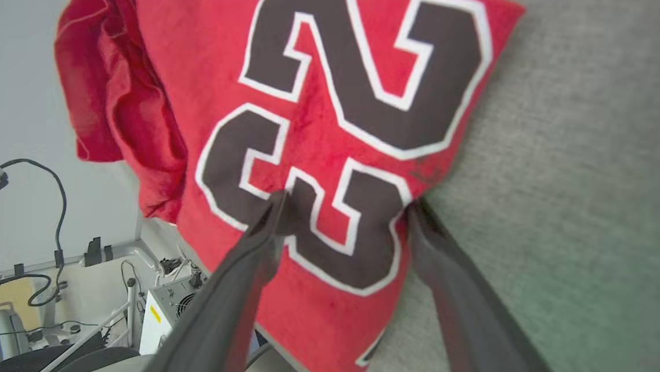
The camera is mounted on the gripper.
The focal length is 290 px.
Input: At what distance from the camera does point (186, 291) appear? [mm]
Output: I'd say 807 millimeters.
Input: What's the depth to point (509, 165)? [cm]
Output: 8 centimeters from the camera.
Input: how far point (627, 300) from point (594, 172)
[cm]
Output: Somewhere around 4 centimeters.
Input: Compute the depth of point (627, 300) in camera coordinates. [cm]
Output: The camera is 7 centimeters from point (627, 300).
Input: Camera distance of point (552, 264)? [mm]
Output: That's 79 millimeters.
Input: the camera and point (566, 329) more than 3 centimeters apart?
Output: Yes.
